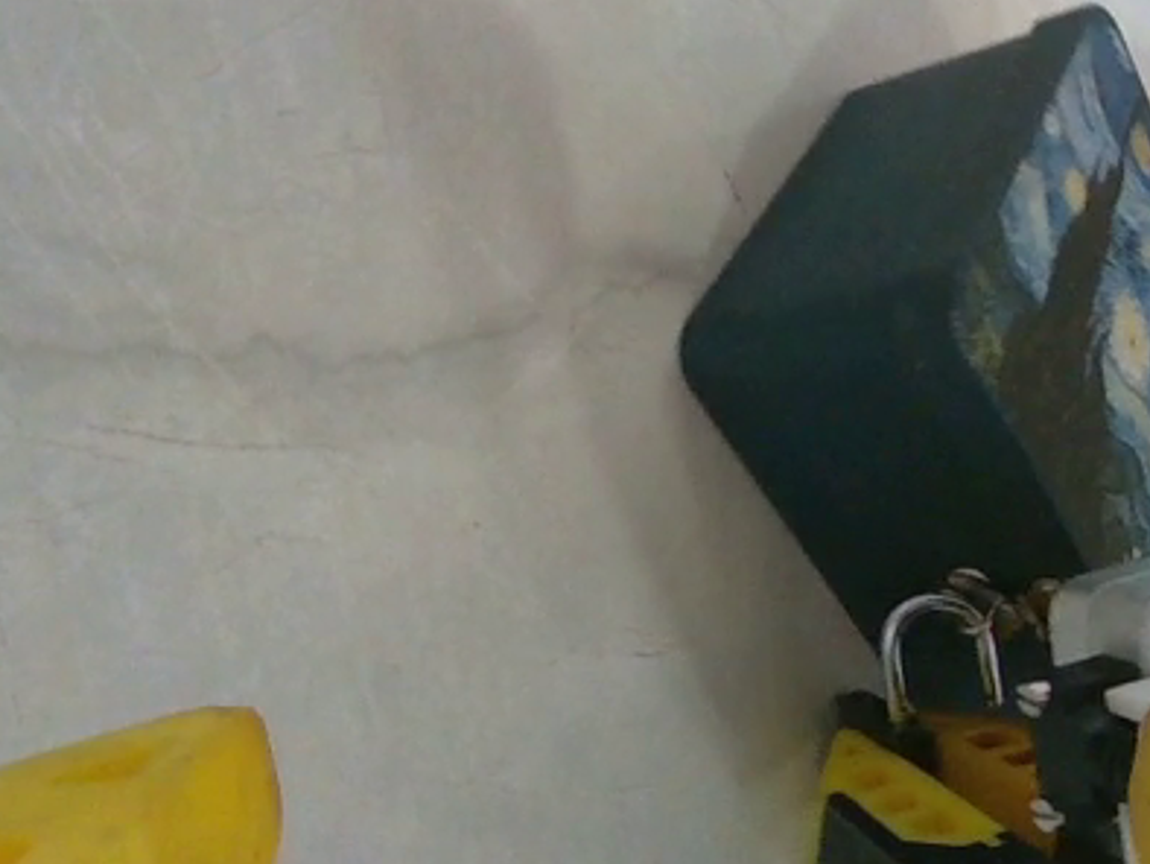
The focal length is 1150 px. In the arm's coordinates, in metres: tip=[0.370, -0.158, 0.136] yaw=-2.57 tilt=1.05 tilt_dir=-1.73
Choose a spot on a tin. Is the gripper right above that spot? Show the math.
Tin: pixel (944, 366)
Where the gripper would land: (98, 711)
Offset right in the picture ≈ 0.118 m
Offset up in the picture ≈ 0.060 m
Picture right, in the arm's axes = (cos(yaw), sin(yaw)) = (cos(-2.57), sin(-2.57)) = (-0.841, -0.541)
Picture up, in the arm's axes = (-sin(yaw), cos(yaw)) = (0.541, -0.841)
Move = offset right × picture right + offset up × picture up = 0.118 × (-0.841, -0.541) + 0.060 × (0.541, -0.841) = (-0.067, -0.114) m
Target = tip + move = (0.370, -0.158) + (-0.067, -0.114) = (0.303, -0.272) m
Distance to move = √((-0.067)² + (-0.114)²) = 0.132 m
Lined up (within 0.02 m)? 0.132 ≥ 0.02, so no
